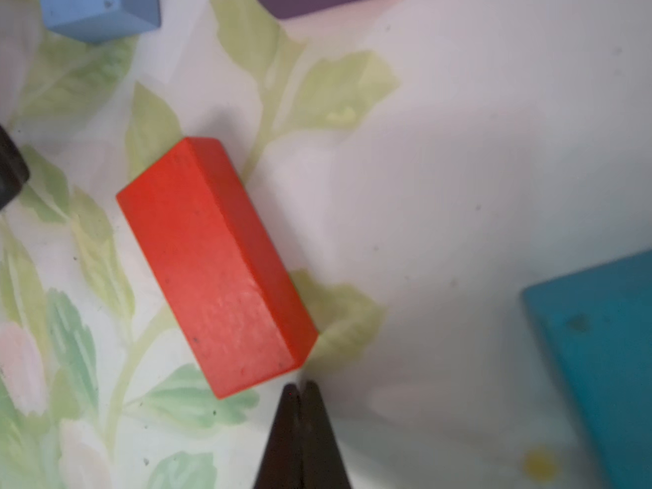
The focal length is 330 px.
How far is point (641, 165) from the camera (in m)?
0.065
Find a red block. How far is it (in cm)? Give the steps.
Pixel: (230, 293)
Edge pixels: (162, 157), (272, 377)
Size in the image = √((272 − 162)² + (377 − 157)²) = 246 px
Physical size ≈ 5.8 cm
Distance = focal length × physical size / size in the image = 330 × 5.8 / 246 = 7.8 cm
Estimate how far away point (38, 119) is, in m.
0.118
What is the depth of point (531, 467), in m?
0.080
